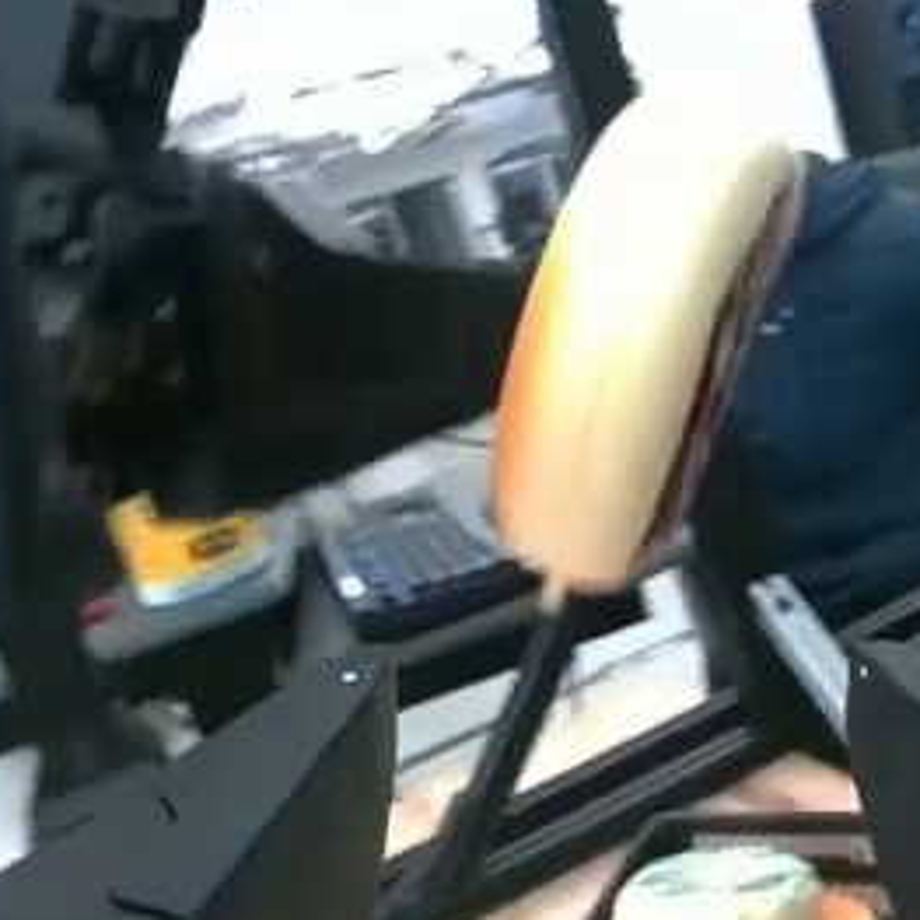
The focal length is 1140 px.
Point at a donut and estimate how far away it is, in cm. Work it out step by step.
Location: (634, 337)
Edge pixels: (521, 314), (730, 394)
Size in the image = √((730 − 521)² + (394 − 314)²) = 224 px
Actual size ≈ 3.3 cm
Depth = focal length × actual size ÷ size in the image = 1140 × 3.3 ÷ 224 = 16.8 cm
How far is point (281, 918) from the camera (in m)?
0.072
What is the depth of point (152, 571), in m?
0.888
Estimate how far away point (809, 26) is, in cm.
404.3
